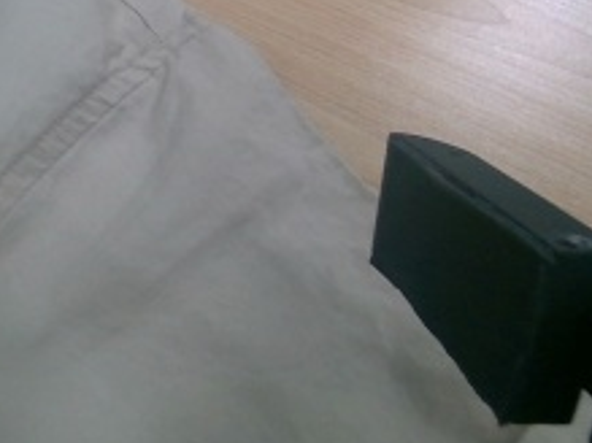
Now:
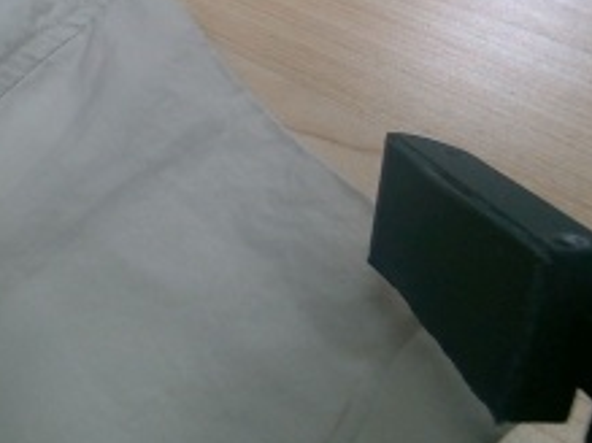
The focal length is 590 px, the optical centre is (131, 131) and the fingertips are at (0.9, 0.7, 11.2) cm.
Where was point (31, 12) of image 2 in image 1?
[103, 54]
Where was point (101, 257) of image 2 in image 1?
[185, 318]
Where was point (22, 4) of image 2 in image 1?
[95, 45]
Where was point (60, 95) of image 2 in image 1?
[135, 143]
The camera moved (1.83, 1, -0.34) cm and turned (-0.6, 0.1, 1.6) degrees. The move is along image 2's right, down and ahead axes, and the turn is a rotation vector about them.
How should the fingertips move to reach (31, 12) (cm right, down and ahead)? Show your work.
In image 1: (103, 54)
Lens distortion: small
Corrected for the turn = (103, 54) rotated by (0.6, -0.1, -1.6) degrees = (100, 49)
Parallax in x = 100 − 31 = 69 px
Pixels from centre = 100 − 131 = -31 px
Depth = (focal length × move right − pixels from centre × move ahead) ÷ parallax = (590 × 1.83 − (-31) × (-0.34)) ÷ 69 = (1079.7 − 10.54) ÷ 69 = 1069.16 ÷ 69 = 15.5 cm
Right of the camera = (x − centre x) × depth ÷ focal length = (31 − 131) × 15.5 ÷ 590 = -2.6 cm
Down from the camera = (y − centre y) × depth ÷ focal length = (12 − 131) × 15.5 ÷ 590 = -3.1 cm
Offset = (right, down, depth) − fingertips = (-2.6, -3.1, 15.5) − (0.9, 0.7, 11.2) = (-3.5, -3.8, 4.3) cm
Is that point where the fingertips would close? no
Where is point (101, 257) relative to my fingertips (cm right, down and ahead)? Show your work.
In image 1: (185, 318)
Lens distortion: small
Corrected for the turn = (185, 318) rotated by (0.6, -0.1, -1.6) degrees = (189, 310)
Parallax in x = 189 − 101 = 88 px
Pixels from centre = 189 − 131 = 58 px
Depth = (focal length × move right − pixels from centre × move ahead) ÷ parallax = (590 × 1.83 − 58 × (-0.34)) ÷ 88 = (1079.7 − (-19.72)) ÷ 88 = 1099.42 ÷ 88 = 12.5 cm
Right of the camera = (x − centre x) × depth ÷ focal length = (101 − 131) × 12.5 ÷ 590 = -0.6 cm
Down from the camera = (y − centre y) × depth ÷ focal length = (257 − 131) × 12.5 ÷ 590 = 2.7 cm
Offset = (right, down, depth) − fingertips = (-0.6, 2.7, 12.5) − (0.9, 0.7, 11.2) = (-1.5, 2.0, 1.3) cm
Is that point where the fingertips would close? no
